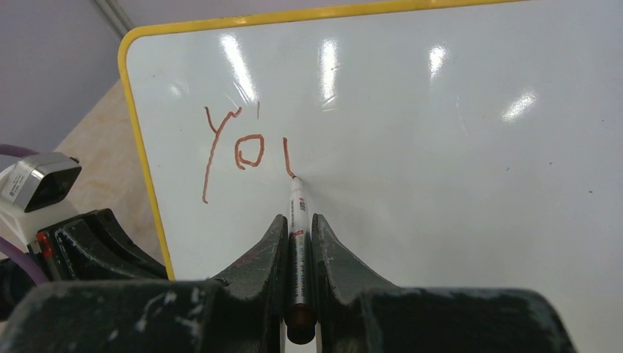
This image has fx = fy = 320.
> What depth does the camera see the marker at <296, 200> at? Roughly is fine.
approximately 163 mm
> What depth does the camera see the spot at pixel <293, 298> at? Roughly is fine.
approximately 89 mm
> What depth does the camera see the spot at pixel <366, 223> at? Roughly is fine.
approximately 222 mm
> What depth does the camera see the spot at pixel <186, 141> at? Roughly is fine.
approximately 229 mm
